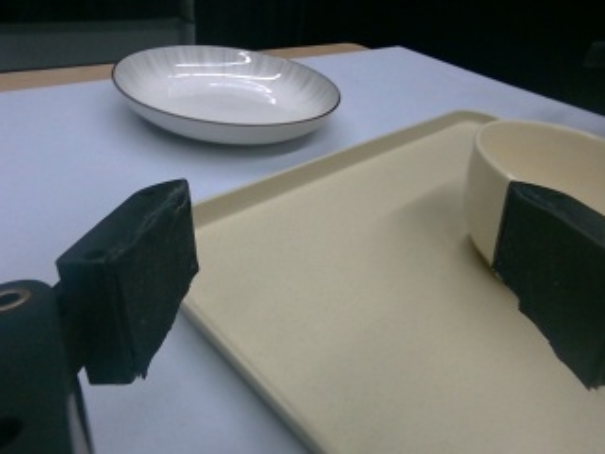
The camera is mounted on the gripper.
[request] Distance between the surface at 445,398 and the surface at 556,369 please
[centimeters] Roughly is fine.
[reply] 6
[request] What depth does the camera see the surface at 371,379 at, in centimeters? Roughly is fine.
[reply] 16
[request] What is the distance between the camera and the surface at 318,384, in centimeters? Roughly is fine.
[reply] 16
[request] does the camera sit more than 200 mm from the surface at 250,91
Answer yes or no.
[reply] Yes
